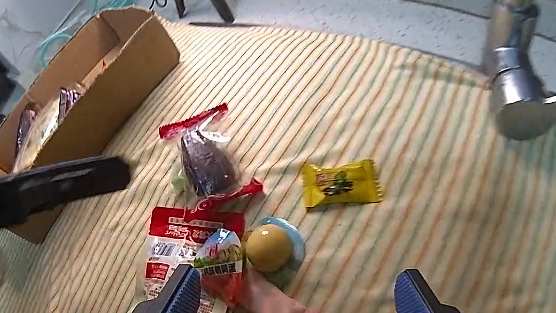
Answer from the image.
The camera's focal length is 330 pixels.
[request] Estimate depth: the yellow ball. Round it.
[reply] About 19 centimeters.
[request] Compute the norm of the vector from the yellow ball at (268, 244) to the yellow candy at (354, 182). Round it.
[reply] About 7 centimeters.
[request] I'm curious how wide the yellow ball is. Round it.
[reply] About 3 centimeters.
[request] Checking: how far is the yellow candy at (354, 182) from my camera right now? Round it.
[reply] About 20 centimeters.
